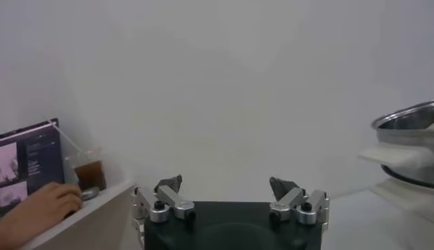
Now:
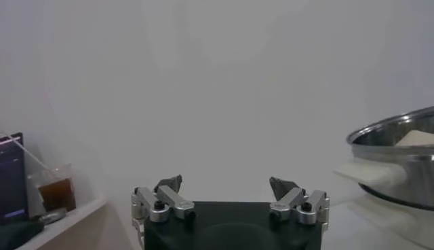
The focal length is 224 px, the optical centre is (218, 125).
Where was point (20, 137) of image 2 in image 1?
[56, 122]
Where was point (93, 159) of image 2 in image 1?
[121, 144]
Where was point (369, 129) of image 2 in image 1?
[395, 115]
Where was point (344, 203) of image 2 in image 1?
[365, 191]
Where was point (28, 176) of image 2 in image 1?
[65, 158]
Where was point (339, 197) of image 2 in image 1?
[360, 185]
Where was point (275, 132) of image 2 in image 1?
[297, 120]
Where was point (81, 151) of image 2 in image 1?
[110, 135]
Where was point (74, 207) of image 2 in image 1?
[105, 187]
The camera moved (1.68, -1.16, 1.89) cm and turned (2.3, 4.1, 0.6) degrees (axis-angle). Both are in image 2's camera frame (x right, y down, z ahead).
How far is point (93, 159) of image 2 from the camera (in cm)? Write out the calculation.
In image 1: (121, 144)
Lens distortion: small
Without the rotation = (121, 144) rotated by (-2.3, -4.1, -0.6) degrees = (101, 155)
Parallax in x = 101 − 93 = 8 px, too small to triangulate
Depth ≈ 66.1 cm
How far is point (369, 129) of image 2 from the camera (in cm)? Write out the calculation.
In image 1: (395, 115)
Lens distortion: small
Without the rotation = (395, 115) rotated by (-2.3, -4.1, -0.6) degrees = (370, 123)
Parallax in y = 123 − 129 = -6 px, too small to triangulate
Depth ≈ 40.4 cm
